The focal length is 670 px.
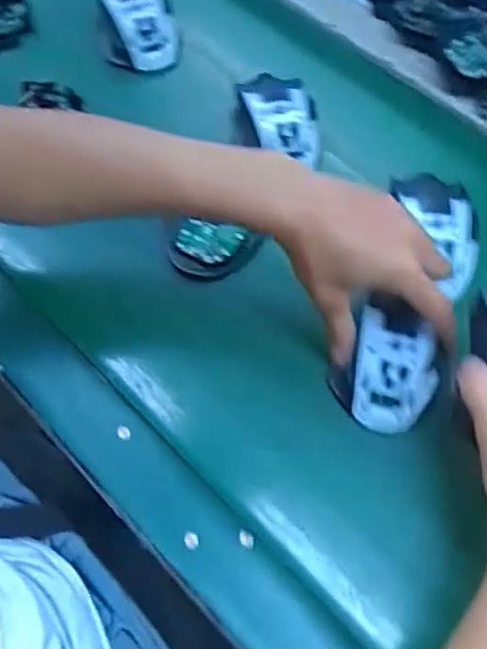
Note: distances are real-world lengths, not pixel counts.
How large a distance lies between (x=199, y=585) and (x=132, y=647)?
6.05 inches

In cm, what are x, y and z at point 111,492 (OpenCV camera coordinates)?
(-8.5, 10.8, 42.1)

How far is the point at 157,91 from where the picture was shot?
2.080 ft

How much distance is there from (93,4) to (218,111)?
0.167 metres

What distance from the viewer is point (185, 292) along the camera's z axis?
0.511 meters

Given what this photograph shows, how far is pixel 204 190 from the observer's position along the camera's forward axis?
39.4cm

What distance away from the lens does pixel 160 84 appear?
0.634 metres

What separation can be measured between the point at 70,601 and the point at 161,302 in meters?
0.238

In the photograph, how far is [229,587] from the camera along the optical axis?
39.6 cm

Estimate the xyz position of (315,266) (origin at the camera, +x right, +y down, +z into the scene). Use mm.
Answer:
(44, -35, 414)

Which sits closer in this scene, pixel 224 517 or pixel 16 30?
pixel 224 517

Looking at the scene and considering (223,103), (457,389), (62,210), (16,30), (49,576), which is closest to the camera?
(457,389)

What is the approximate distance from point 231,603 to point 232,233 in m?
0.271

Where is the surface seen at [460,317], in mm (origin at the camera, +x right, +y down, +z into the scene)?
(136, -4, 420)

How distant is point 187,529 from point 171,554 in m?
0.018

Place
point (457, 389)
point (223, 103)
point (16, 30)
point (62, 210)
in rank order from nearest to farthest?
point (457, 389) → point (62, 210) → point (223, 103) → point (16, 30)

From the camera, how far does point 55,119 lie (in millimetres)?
412

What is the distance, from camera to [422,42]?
0.647 m

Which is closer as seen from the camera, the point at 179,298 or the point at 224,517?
the point at 224,517

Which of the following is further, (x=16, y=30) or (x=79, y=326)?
(x=16, y=30)

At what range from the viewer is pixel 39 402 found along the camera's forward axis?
44.7cm

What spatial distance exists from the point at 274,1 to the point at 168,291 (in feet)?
1.125

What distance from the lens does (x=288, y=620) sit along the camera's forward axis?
390mm
